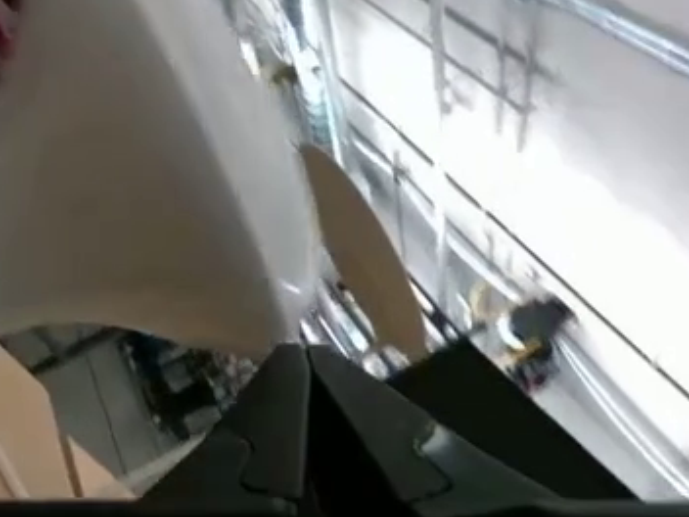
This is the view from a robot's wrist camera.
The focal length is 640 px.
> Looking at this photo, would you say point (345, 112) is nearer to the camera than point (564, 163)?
nope
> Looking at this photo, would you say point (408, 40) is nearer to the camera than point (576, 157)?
nope
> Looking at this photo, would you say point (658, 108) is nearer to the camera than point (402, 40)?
yep
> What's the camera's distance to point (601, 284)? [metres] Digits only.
3.39
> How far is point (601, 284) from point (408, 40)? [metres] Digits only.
1.69
